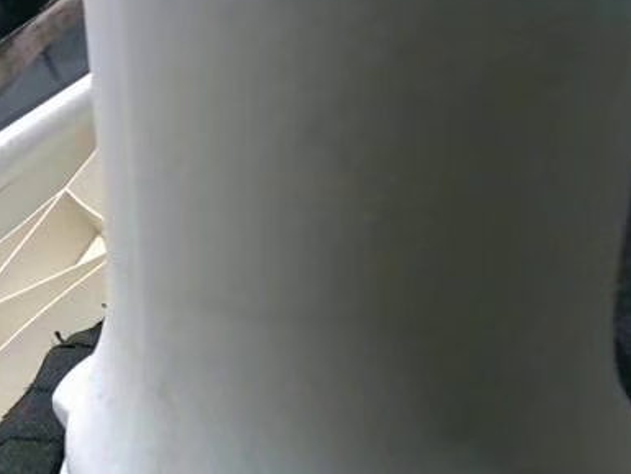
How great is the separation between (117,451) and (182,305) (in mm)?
18

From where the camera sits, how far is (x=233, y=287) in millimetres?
55

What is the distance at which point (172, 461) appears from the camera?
0.06 m

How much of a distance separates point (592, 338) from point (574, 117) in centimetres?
2.3

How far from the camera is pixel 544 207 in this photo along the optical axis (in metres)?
0.06

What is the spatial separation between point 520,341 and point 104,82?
1.67 inches

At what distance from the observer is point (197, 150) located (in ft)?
0.17

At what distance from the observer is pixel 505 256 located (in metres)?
0.06

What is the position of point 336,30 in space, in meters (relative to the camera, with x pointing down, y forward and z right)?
(-0.014, 0.047, 0.001)

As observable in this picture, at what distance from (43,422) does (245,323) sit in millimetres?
33

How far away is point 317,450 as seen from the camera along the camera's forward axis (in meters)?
0.06

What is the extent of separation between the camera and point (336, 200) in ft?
0.17

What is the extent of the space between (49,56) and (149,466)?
0.76 meters

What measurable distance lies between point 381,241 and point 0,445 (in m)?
0.05

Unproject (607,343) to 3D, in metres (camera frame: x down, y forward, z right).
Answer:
(0.011, 0.068, 0.029)

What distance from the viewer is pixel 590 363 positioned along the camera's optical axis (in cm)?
6.5

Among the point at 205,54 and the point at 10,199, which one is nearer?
the point at 205,54

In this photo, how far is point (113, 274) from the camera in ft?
0.21

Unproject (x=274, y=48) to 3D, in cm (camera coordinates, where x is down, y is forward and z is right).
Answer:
(-1.3, 4.8, -0.3)

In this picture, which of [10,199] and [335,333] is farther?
[10,199]

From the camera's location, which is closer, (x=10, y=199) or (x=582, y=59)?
(x=582, y=59)
